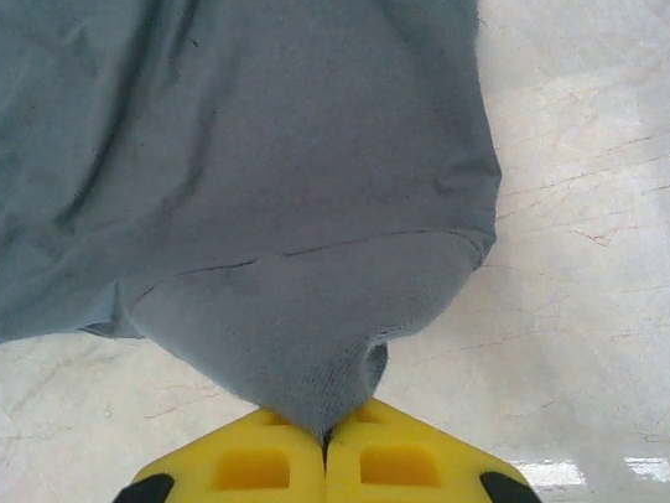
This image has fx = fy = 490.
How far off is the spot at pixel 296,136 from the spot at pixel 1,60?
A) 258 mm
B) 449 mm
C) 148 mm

A

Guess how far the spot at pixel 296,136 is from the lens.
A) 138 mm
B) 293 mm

B

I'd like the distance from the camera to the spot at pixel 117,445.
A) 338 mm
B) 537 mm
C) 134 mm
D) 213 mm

A

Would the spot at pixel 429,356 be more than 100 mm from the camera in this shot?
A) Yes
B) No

A

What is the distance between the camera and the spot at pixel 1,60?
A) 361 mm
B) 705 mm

A

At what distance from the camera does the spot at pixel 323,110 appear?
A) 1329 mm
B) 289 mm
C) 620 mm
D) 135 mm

B

